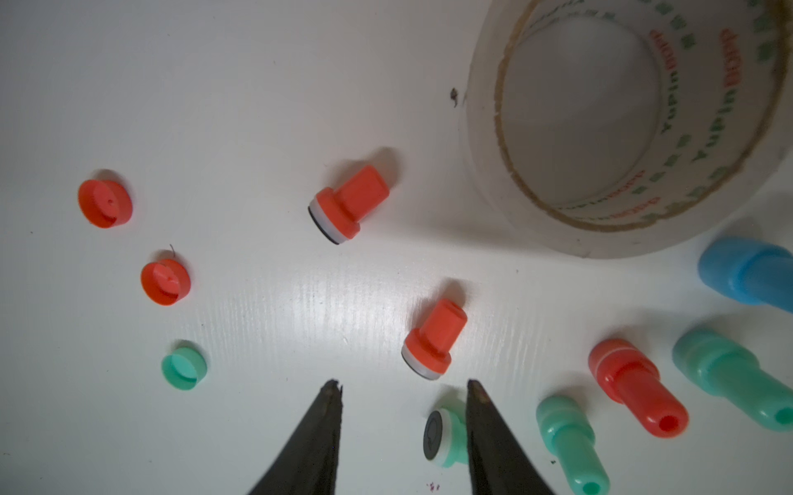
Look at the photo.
How much left-right adjustment before the fingers are lined up with the tape roll @ (622, 128)? Answer in inches. A rough figure will do.
Answer:
right 4
Calculate the end-effector-frame translation, excluding approach, that aligns the gripper with the uncapped teal stamp @ (444, 432). Answer in inches. A rough figure will do.
Answer:
right 1, down 3
How much does the wrist need to advance for the fingertips to be even with the tape roll @ (622, 128)? Answer in inches. A rough figure will do.
Answer:
3
Per the end effector's camera, does it need to go up or down to point at the tape roll @ (622, 128)?
Answer:
up
